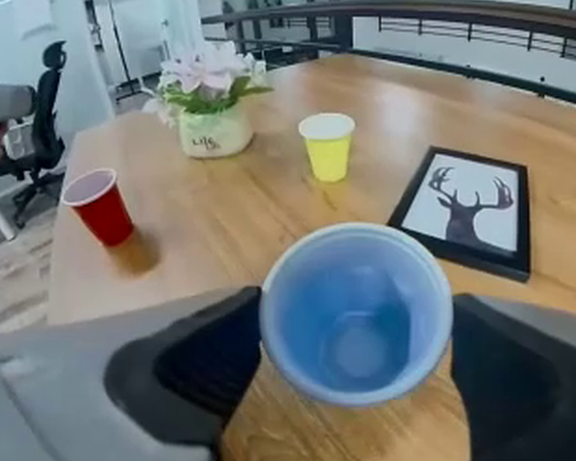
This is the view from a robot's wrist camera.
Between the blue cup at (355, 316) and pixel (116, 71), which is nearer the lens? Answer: The blue cup at (355, 316).
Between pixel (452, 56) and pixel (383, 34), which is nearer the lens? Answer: Pixel (452, 56).
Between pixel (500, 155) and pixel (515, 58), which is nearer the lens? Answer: Pixel (500, 155).
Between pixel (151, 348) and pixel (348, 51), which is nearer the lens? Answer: Pixel (151, 348).
